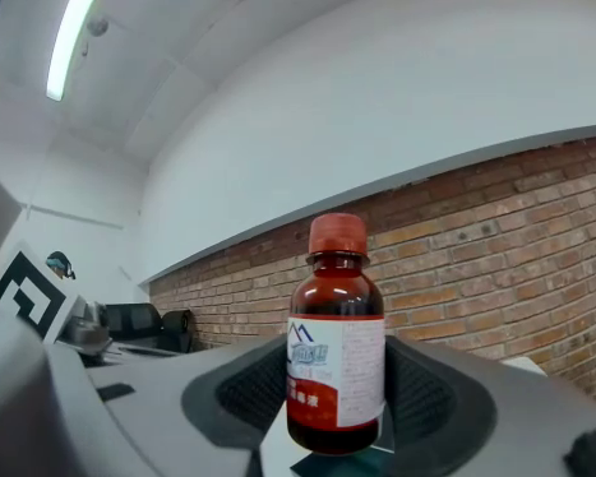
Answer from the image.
the bottle at (337,336) or the surface at (213,202) farther away:
the surface at (213,202)
camera depth of the surface at (235,138):
1.145 metres
viewer distance to the surface at (446,151):
0.451 metres
